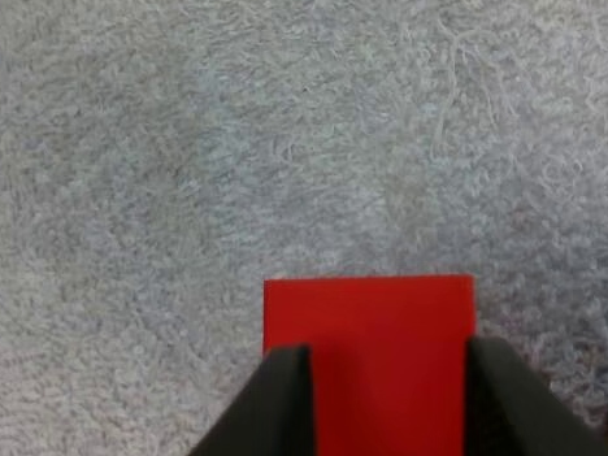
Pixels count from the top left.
depth at the red cube at pixel [367, 385] (cm) ... 11.9
depth at the spot at pixel [242, 276] (cm) ... 18.0
depth at the spot at pixel [447, 120] (cm) ... 18.3
depth at the spot at pixel [576, 302] (cm) ... 17.2
depth at the spot at pixel [148, 454] (cm) ... 17.6
depth at the spot at pixel [486, 252] (cm) ... 17.6
depth to the spot at pixel [435, 159] (cm) ... 18.1
